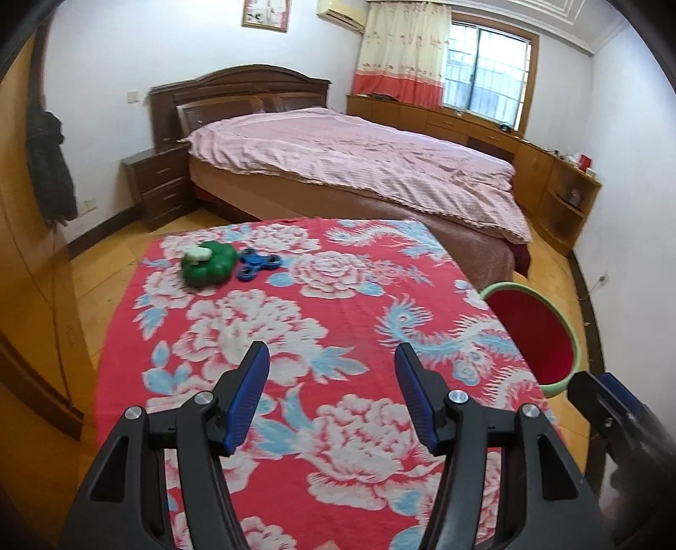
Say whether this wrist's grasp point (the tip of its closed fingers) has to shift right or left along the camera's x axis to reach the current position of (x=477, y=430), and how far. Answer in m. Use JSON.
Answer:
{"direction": "right", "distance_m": 0.041}

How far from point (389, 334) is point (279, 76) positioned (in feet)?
8.843

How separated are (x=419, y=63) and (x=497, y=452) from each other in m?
3.702

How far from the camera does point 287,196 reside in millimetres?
1102

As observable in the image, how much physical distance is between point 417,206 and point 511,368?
2.230ft

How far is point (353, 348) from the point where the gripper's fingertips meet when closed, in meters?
0.167

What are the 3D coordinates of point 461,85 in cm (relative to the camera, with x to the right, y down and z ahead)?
(170.5, -261.4, 244.7)

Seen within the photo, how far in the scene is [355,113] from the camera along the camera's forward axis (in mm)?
3012

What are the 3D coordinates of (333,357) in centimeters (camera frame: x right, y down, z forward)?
(-0.2, 8.6, 28.0)

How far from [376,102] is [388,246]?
10.693 feet

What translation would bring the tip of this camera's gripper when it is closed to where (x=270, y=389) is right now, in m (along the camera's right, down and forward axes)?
(-0.066, 0.077, 0.112)

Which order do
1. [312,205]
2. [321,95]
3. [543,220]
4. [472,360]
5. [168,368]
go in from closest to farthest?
[168,368]
[472,360]
[312,205]
[543,220]
[321,95]

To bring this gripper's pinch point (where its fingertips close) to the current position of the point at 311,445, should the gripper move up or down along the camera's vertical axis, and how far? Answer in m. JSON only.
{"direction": "down", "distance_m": 0.117}

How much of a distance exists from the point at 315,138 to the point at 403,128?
74.89 inches

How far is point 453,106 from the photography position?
264.6 centimetres

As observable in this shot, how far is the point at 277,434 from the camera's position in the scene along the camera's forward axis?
8.18 inches

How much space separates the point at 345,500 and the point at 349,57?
3.921m

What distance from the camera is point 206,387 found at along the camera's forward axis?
0.766ft

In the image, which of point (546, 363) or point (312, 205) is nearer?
point (546, 363)

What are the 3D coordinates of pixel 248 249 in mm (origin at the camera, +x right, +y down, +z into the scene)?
(-141, -50, 409)

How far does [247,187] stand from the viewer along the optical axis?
1224 mm

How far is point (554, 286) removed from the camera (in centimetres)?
136.4

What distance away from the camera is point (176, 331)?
11.06 inches

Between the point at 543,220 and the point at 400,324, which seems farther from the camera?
the point at 543,220

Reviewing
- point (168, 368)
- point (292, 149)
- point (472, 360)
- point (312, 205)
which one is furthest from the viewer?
point (292, 149)

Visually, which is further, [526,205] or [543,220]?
[526,205]

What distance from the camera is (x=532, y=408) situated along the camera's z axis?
0.194 ft
